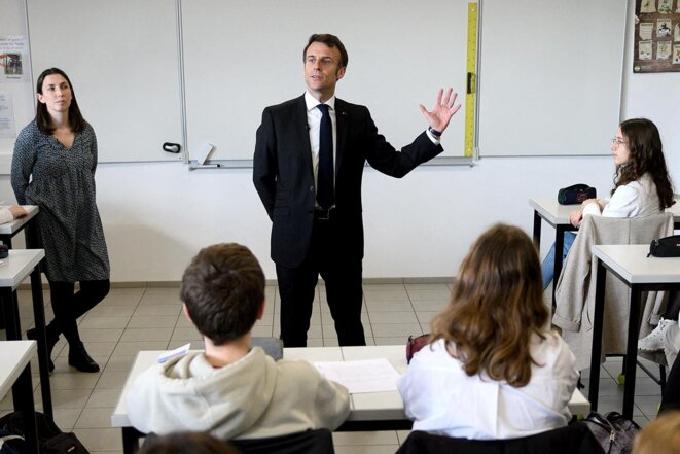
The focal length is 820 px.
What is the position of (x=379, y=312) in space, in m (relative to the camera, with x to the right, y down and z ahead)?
(0.24, 0.53, 5.06)

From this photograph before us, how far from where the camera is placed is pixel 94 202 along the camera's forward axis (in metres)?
4.04

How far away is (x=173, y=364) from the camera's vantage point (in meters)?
1.82

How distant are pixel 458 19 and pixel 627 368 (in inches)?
112

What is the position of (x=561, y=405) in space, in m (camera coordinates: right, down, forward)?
(0.51, 0.41, 1.86)

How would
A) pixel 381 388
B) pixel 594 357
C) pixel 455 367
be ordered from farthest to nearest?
1. pixel 594 357
2. pixel 381 388
3. pixel 455 367

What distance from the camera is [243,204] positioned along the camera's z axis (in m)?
5.48

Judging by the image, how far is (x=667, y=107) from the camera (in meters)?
5.45

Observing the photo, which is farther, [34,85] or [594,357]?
[34,85]

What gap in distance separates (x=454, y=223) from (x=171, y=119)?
2.02 meters

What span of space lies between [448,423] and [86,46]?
162 inches

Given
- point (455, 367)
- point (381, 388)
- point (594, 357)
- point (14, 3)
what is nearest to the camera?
point (455, 367)

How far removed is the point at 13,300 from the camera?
3.37 meters

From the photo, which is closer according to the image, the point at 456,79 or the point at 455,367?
the point at 455,367

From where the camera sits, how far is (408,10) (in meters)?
5.20

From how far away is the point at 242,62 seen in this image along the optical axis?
522 cm

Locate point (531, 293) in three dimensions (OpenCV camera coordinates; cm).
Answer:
(44, 15, 186)

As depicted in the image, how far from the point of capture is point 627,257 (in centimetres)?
320

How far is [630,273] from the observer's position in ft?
9.80

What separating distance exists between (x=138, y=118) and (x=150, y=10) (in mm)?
685

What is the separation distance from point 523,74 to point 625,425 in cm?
327

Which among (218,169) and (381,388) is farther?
(218,169)

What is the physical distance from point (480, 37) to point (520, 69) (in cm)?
33
